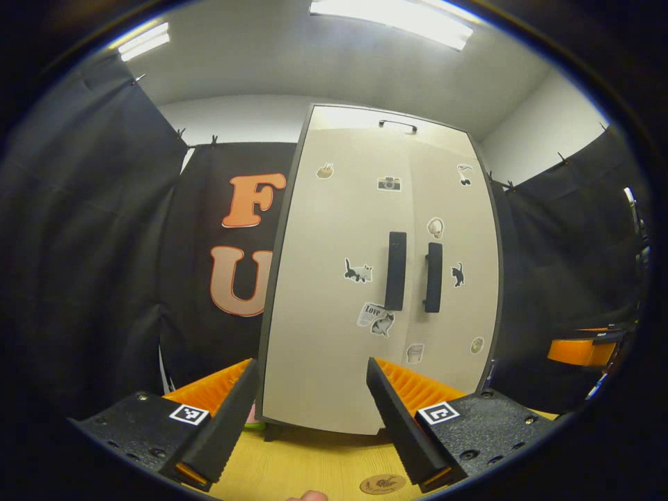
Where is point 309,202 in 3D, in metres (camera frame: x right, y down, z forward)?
(-0.051, -0.119, 0.469)

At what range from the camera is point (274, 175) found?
98.8cm

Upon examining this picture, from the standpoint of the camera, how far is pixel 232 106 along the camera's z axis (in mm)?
1284

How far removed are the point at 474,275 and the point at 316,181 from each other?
43.8 centimetres

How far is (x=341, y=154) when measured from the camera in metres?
0.511

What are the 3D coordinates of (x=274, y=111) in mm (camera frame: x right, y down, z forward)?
(-421, -1194, 1328)

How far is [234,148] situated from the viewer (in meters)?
1.000

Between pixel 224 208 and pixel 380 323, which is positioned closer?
pixel 380 323

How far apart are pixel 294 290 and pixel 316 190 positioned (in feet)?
0.821

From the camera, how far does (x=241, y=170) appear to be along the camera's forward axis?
97.6 centimetres

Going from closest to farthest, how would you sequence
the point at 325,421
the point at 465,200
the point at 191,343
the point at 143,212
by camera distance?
the point at 325,421, the point at 465,200, the point at 143,212, the point at 191,343

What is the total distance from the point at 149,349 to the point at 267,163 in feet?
3.824

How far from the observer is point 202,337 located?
826 millimetres

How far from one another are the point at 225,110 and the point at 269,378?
1.929 m

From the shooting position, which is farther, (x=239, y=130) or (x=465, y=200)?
(x=239, y=130)

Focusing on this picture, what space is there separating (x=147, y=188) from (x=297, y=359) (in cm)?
93.7

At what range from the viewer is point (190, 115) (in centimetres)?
120.3

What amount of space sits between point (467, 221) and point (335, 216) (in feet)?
1.071

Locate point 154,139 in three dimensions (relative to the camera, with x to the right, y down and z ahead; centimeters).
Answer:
(-76.1, -55.9, 60.8)

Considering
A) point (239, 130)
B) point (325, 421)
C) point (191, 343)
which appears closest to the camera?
point (325, 421)

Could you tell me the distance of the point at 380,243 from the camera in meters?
0.451

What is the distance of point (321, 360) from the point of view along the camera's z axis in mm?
392

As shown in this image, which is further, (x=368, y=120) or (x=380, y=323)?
(x=368, y=120)
